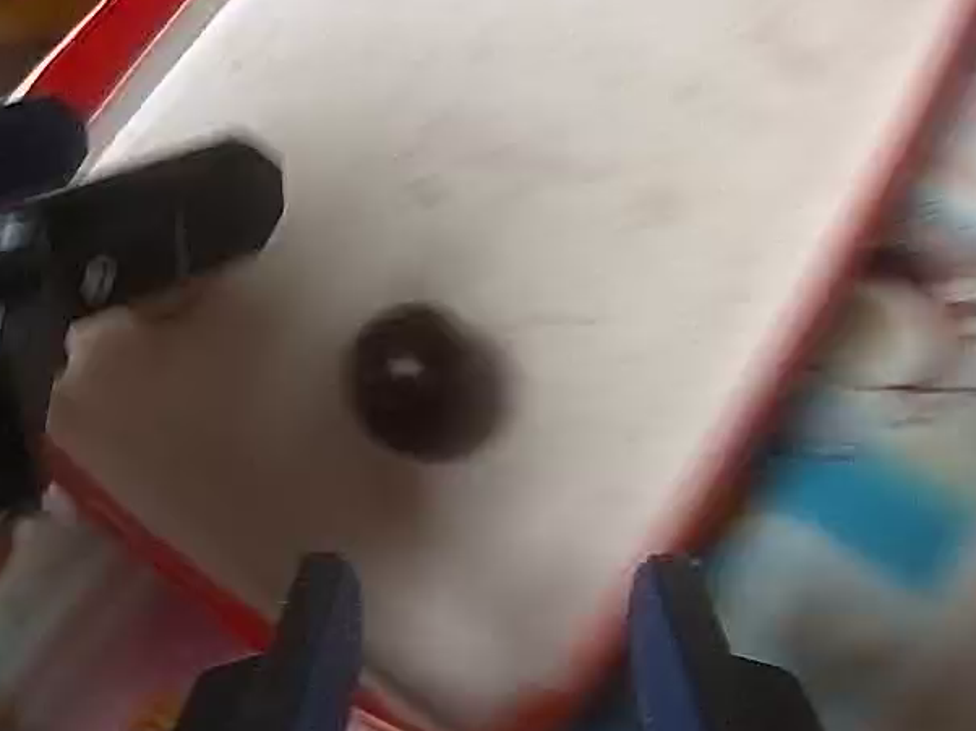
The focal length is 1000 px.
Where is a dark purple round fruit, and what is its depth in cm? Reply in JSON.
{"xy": [423, 384], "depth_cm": 17.5}
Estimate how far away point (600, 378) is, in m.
0.184
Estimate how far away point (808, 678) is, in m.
0.149
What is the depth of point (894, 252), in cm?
18.0
